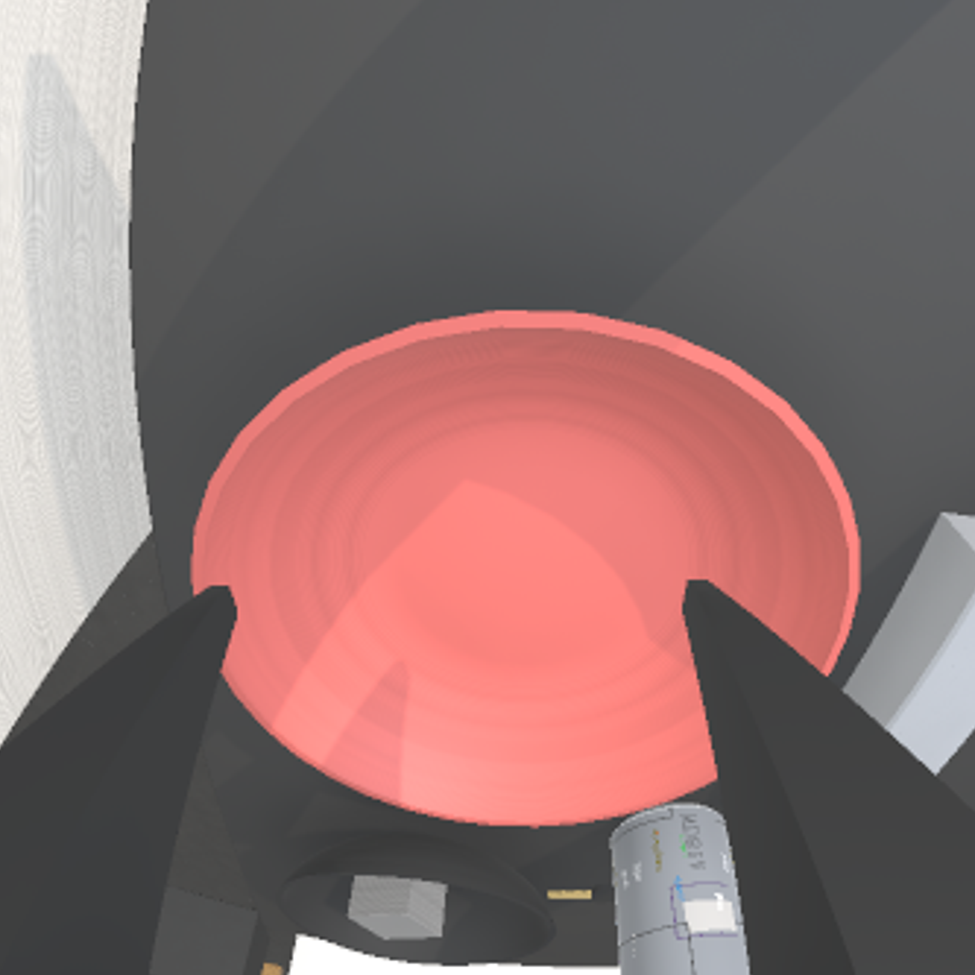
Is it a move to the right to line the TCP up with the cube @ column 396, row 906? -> no
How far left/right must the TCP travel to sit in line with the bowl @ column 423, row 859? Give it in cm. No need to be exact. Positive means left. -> +2
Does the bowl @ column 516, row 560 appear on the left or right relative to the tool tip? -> right
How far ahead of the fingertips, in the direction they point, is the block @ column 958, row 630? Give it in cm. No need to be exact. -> 2
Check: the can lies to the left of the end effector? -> no
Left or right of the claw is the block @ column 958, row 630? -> right
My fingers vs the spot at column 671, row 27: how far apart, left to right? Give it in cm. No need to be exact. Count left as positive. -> -4
